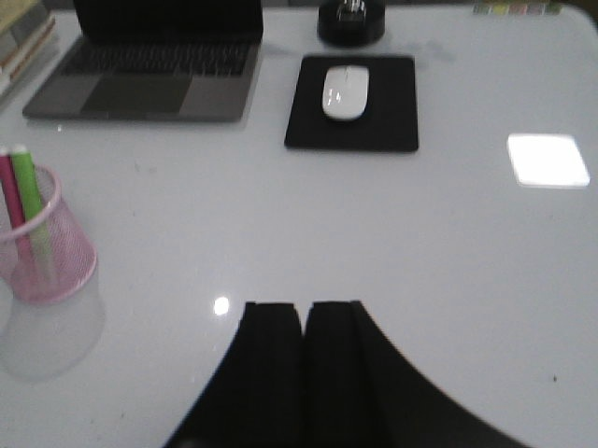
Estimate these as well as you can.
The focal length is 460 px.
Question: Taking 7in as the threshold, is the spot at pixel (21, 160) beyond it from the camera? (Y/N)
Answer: Y.

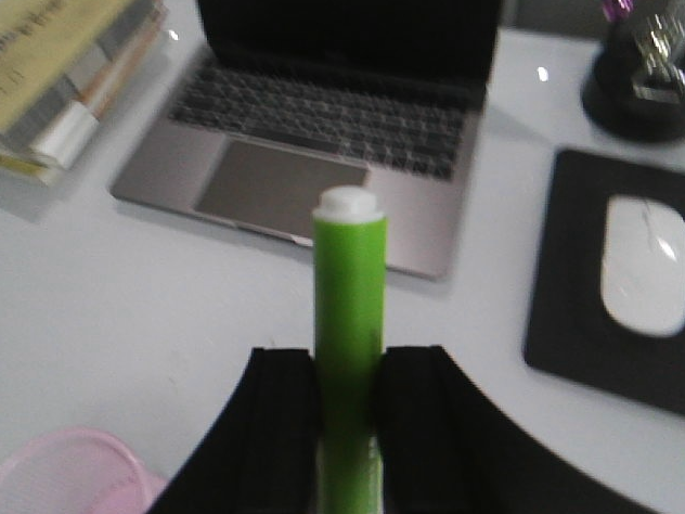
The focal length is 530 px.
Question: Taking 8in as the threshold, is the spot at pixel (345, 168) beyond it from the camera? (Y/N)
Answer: Y.

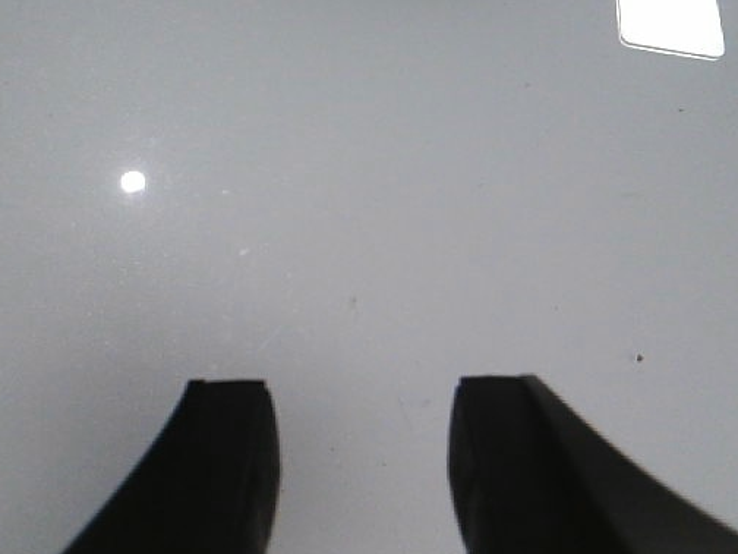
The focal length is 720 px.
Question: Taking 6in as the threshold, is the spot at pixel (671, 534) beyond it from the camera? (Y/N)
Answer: N.

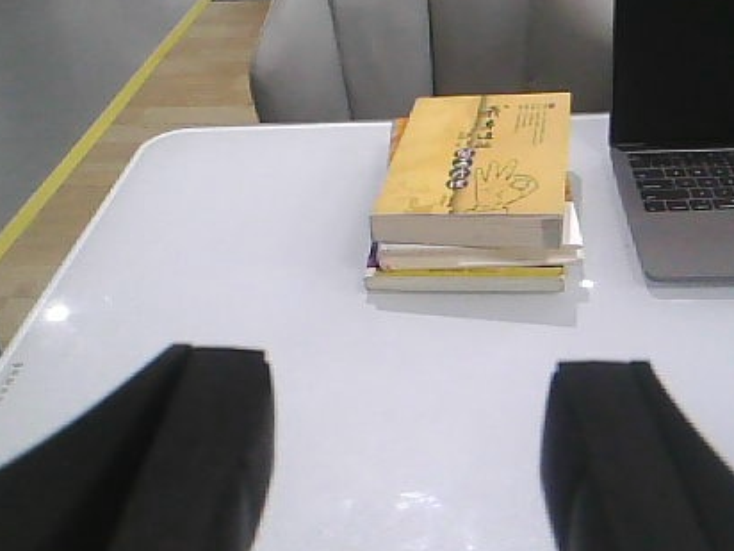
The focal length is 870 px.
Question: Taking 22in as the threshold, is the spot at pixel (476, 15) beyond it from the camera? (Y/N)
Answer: Y.

